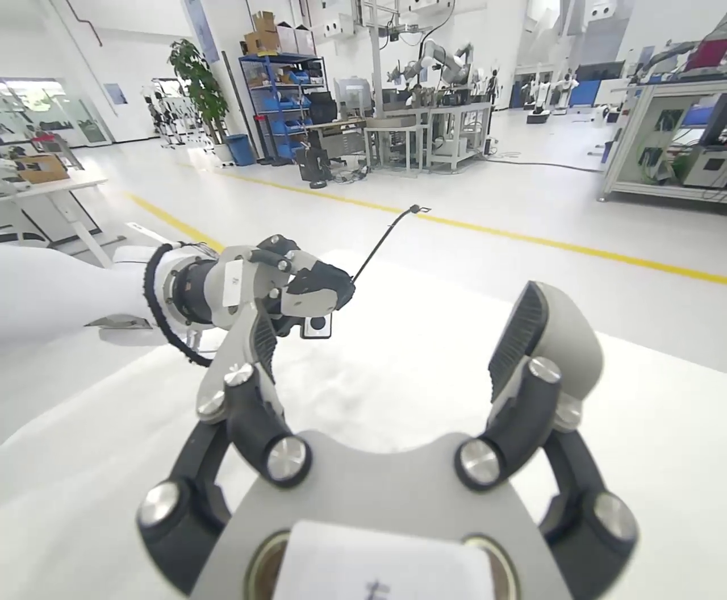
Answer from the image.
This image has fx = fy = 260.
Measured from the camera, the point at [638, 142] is 218 cm away.
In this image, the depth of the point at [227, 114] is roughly 455 cm.
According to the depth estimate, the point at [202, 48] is 404 cm from the camera.
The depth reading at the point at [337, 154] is 394 cm.
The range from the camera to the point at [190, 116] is 487 cm.
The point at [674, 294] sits 141 cm from the camera.
